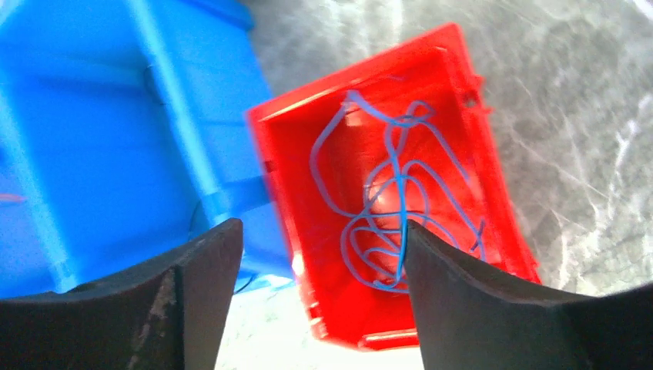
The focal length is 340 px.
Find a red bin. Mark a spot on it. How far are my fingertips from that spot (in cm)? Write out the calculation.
Where the fingertips would meet: pixel (319, 225), depth ≈ 14.9 cm
Red bin: pixel (420, 72), depth ≈ 18.0 cm
Ahead = object depth − fingertip depth = 18.0 − 14.9 = 3.1 cm
Right of the fingertips ≈ 5.3 cm
Down from the fingertips ≈ -7.8 cm
Distance = √(ahead² + right² + down²) = √(3.1² + 5.3² + (-7.8)²) = 9.9 cm
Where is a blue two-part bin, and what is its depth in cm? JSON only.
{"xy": [132, 82], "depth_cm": 30.8}
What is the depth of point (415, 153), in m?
0.232
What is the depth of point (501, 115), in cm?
21.3
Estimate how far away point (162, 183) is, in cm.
30.3
